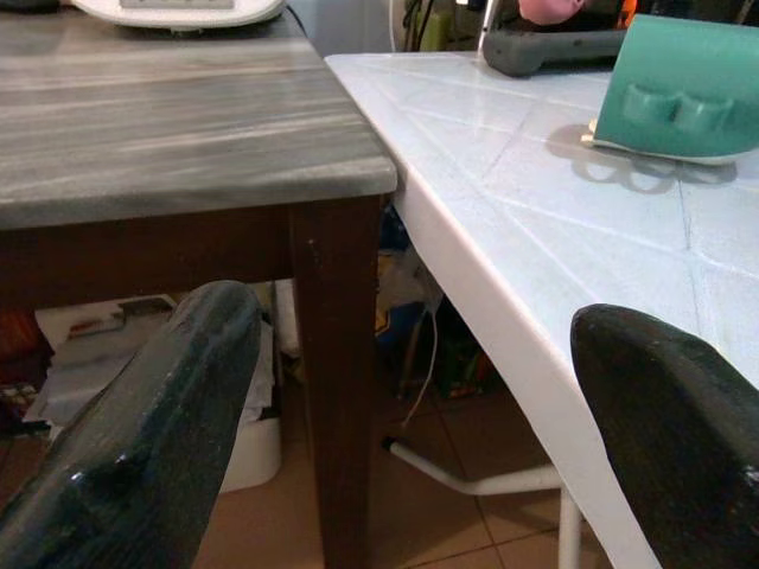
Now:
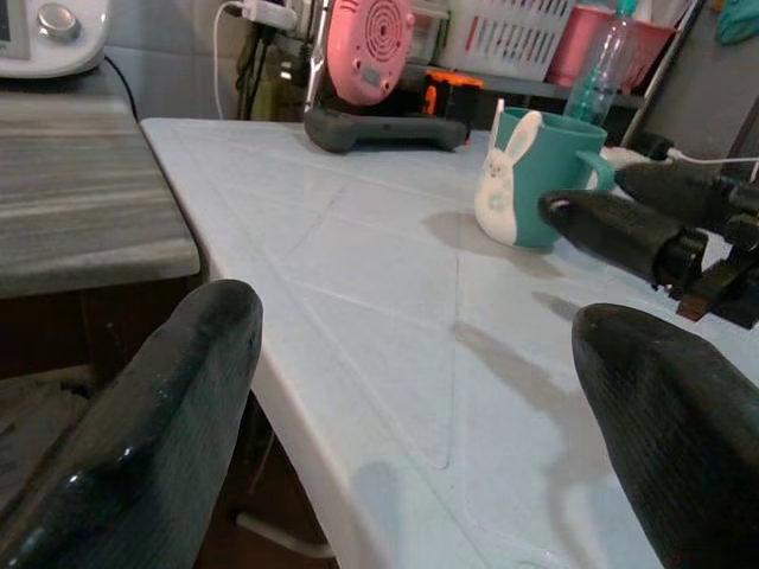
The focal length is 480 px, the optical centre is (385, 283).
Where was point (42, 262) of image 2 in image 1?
[264, 175]
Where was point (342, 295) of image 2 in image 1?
[550, 212]
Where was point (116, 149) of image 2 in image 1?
[309, 82]
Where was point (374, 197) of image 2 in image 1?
[567, 119]
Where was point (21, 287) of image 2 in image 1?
[249, 198]
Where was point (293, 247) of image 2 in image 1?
[490, 165]
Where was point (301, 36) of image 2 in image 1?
out of view
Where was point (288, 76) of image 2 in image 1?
[464, 2]
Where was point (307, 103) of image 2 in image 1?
[483, 29]
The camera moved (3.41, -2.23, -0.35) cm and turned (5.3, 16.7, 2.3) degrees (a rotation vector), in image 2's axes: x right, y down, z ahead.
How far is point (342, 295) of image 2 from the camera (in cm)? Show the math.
In image 1: (550, 212)
Lens distortion: small
Without the rotation = (550, 212) rotated by (-5.3, -16.7, -2.3) degrees = (401, 256)
Shift in x = 401 − 342 = 59 px
Pixels from centre = 401 − 385 = 16 px
Depth = (focal length × move right − pixels from centre × move ahead) ÷ shift = (480 × 3.41 − 16 × (-0.35)) ÷ 59 = (1636.8 − (-5.6)) ÷ 59 = 1642.4 ÷ 59 = 27.8 cm
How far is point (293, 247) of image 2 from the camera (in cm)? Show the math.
In image 1: (490, 165)
Lens distortion: small
Without the rotation = (490, 165) rotated by (-5.3, -16.7, -2.3) degrees = (344, 212)
Shift in x = 344 − 293 = 51 px
Pixels from centre = 344 − 385 = -41 px
Depth = (focal length × move right − pixels from centre × move ahead) ÷ shift = (480 × 3.41 − (-41) × (-0.35)) ÷ 51 = (1636.8 − 14.35) ÷ 51 = 1622.45 ÷ 51 = 31.8 cm
